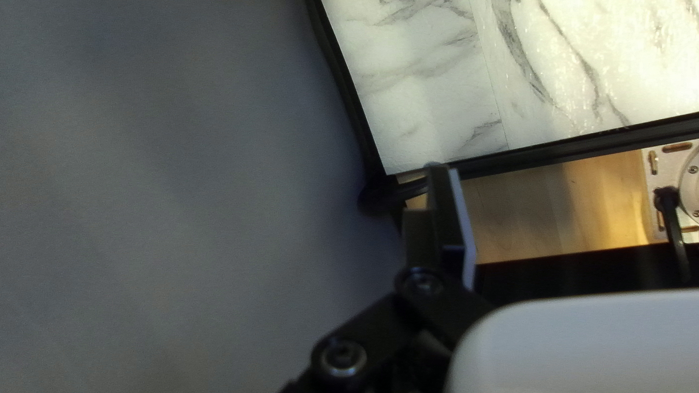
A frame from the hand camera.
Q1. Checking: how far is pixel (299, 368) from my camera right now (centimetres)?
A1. 47.7 centimetres

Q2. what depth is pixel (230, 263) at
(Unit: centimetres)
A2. 42.0 centimetres

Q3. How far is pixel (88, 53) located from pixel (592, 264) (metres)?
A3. 0.574 metres

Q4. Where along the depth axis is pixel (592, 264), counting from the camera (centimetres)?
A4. 61.5 centimetres

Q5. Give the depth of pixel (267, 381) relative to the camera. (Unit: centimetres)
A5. 43.8 centimetres

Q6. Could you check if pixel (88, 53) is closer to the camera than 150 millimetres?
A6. no

